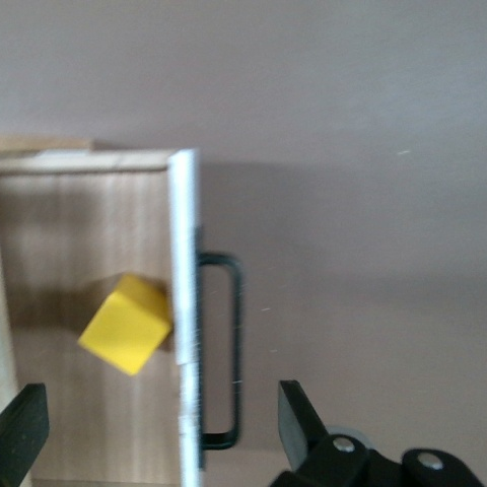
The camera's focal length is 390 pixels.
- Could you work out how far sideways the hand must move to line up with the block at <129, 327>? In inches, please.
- 1.1 inches to the left
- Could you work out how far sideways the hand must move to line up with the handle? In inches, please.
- 1.6 inches to the right
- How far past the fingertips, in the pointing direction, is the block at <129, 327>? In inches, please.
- 3.7 inches
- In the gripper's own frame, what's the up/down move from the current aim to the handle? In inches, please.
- 4.4 inches down
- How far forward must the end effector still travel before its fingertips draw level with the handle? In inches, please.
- 5.3 inches
